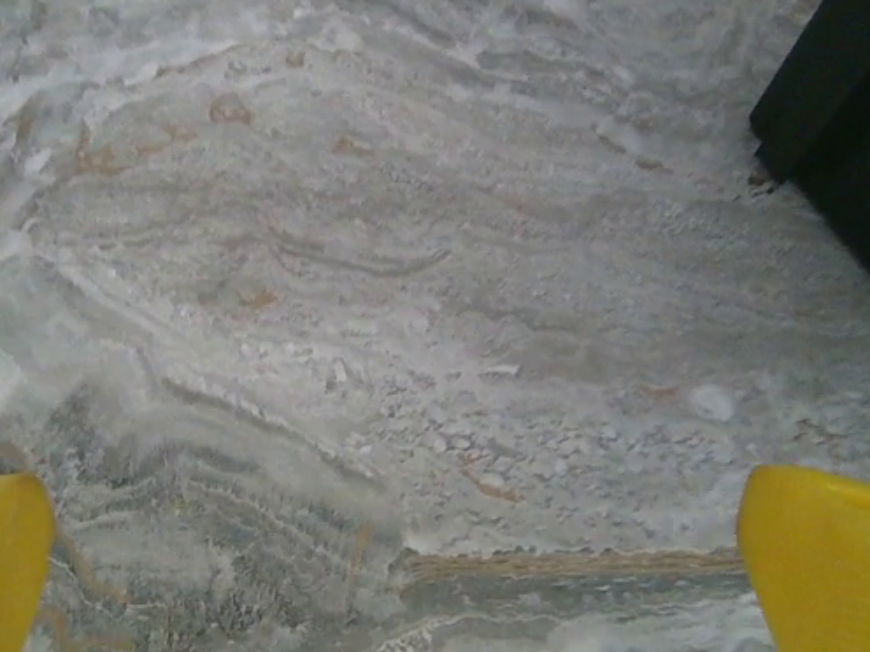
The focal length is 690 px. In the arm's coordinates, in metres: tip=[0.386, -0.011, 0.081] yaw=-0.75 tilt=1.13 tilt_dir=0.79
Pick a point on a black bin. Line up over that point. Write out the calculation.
Black bin: pixel (841, 120)
Where the gripper would land: (372, 611)
Error right in the picture ≈ 0.132 m
Error up in the picture ≈ 0.121 m
Picture right, in the arm's axes = (cos(yaw), sin(yaw)) = (cos(-0.75), sin(-0.75)) = (0.732, -0.682)
Picture up, in the arm's axes = (-sin(yaw), cos(yaw)) = (0.682, 0.732)
Move = error right × picture right + error up × picture up = 0.132 × (0.732, -0.682) + 0.121 × (0.682, 0.732) = (0.179, -0.001) m
New position = tip + move = (0.386, -0.011) + (0.179, -0.001) = (0.565, -0.012) m
Length of the move = √(0.179² + (-0.001)²) = 0.179 m
Already lined up (within 0.02 m)? 0.179 ≥ 0.02, so no
